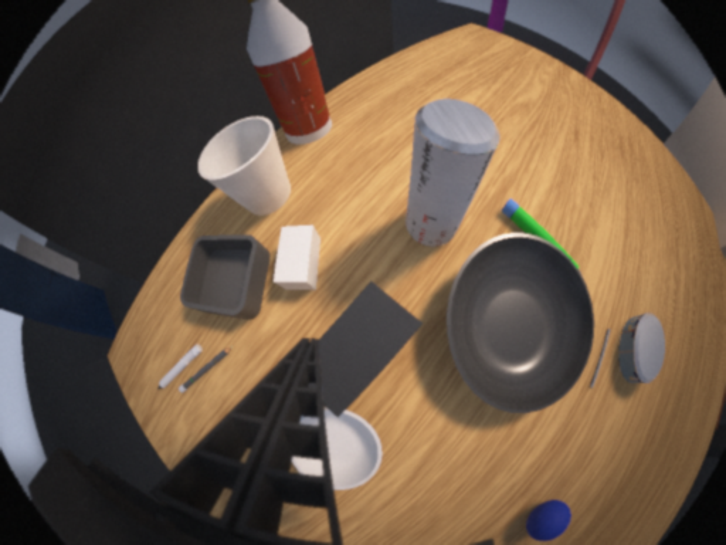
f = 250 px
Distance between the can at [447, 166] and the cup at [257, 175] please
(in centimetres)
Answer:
Looks like 16.5 centimetres.
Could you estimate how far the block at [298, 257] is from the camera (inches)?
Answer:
Roughly 8.6 inches.
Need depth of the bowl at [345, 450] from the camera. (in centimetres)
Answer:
It's roughly 18.4 centimetres from the lens.
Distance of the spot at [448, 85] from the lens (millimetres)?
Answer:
The spot at [448, 85] sits about 326 millimetres away.
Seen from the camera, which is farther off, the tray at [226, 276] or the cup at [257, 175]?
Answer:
Probably the tray.
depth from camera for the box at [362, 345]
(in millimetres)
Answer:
Roughly 144 millimetres.
